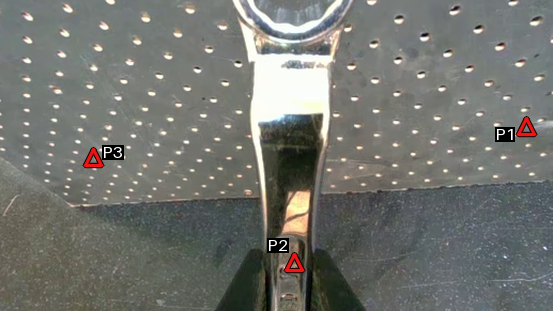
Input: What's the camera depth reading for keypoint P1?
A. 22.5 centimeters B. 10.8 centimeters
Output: A
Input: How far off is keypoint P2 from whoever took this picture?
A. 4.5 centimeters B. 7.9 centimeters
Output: B
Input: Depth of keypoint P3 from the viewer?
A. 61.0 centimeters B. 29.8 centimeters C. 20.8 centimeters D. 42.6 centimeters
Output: B
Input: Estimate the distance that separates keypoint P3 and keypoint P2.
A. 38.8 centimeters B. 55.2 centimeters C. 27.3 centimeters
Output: C
